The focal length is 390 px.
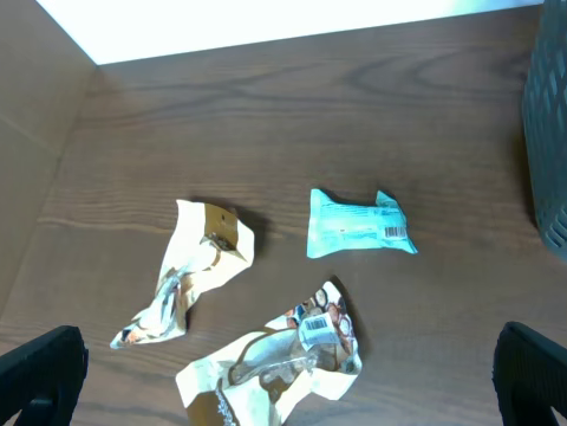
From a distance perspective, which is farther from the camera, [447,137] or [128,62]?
[128,62]

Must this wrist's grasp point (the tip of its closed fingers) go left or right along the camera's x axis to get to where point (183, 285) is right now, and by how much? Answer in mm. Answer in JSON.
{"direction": "left", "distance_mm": 120}

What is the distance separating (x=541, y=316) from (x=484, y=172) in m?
0.17

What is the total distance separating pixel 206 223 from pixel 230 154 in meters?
0.13

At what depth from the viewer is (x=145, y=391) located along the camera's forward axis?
1.564 ft

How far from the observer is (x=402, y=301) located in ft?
1.43

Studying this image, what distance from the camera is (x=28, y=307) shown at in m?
0.58

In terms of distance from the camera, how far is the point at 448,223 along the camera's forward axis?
0.46m

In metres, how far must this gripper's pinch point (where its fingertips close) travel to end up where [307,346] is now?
0.35

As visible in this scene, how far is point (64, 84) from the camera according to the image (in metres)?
0.70

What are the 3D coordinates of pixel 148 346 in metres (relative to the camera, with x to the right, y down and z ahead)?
(-0.180, 0.176, 0.499)

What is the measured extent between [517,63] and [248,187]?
39.2 centimetres

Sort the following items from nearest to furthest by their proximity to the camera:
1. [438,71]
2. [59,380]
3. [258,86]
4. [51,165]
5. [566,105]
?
[59,380]
[566,105]
[438,71]
[258,86]
[51,165]

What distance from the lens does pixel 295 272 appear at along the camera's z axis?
0.48 meters

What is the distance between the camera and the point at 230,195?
554 mm

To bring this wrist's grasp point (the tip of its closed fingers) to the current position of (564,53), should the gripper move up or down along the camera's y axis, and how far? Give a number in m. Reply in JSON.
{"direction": "up", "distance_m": 0.155}

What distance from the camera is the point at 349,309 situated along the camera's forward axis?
0.45m

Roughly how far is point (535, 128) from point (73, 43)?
771mm

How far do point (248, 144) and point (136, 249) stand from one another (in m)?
0.23

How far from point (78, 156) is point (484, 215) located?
0.66m

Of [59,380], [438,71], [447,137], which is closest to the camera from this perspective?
[59,380]

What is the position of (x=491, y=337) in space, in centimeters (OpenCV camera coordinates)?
(21.3, 12.8, 39.9)

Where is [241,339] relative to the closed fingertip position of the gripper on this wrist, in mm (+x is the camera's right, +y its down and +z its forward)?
(-46, 119, 370)

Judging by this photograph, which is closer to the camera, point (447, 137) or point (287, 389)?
point (287, 389)

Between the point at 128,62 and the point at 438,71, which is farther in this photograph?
the point at 128,62

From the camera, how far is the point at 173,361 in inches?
18.98

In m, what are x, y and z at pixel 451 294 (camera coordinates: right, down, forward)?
(0.183, 0.088, 0.425)
